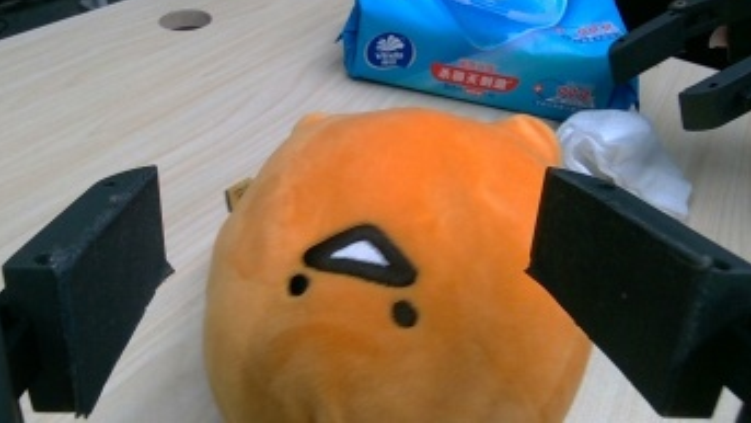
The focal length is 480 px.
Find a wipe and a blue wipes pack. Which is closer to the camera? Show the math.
Wipe: at (614, 152), depth: about 26.4 cm
Blue wipes pack: at (469, 31), depth: about 32.6 cm
Comparison: 26.4 < 32.6
Closer to the camera: wipe
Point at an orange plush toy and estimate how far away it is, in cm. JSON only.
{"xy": [386, 321], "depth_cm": 11.6}
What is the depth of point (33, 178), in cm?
28.1
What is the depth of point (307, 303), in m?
0.118
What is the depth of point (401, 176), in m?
0.134
